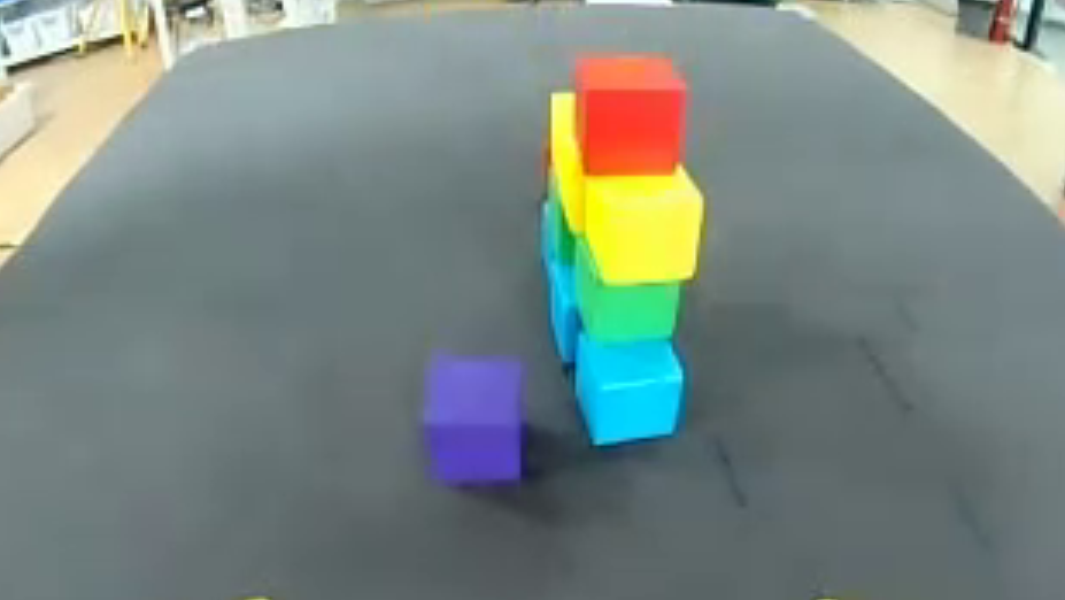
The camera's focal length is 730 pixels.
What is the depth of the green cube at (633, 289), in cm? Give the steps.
True size ≈ 3.4 cm
Endpoints: (577, 289), (680, 289)
Size in pixels = 680 − 577 = 103 px
Distance = focal length × true size / size in pixels = 730 × 3.4 / 103 = 24.1 cm
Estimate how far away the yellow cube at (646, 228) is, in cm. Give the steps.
True size ≈ 3.6 cm
Endpoints: (583, 233), (700, 224)
Size in pixels = √((700 − 583)² + (233 − 224)²) = 117 px
Distance = focal length × true size / size in pixels = 730 × 3.6 / 117 = 22.5 cm
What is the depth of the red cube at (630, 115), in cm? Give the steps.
True size ≈ 3.1 cm
Endpoints: (580, 115), (684, 115)
Size in pixels = 684 − 580 = 104 px
Distance = focal length × true size / size in pixels = 730 × 3.1 / 104 = 21.8 cm
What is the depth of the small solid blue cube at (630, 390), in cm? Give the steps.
True size ≈ 3.4 cm
Endpoints: (630, 343), (630, 439)
Size in pixels = 439 − 343 = 96 px
Distance = focal length × true size / size in pixels = 730 × 3.4 / 96 = 25.9 cm
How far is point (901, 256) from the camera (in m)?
0.355
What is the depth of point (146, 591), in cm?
20.3
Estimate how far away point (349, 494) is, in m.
0.239
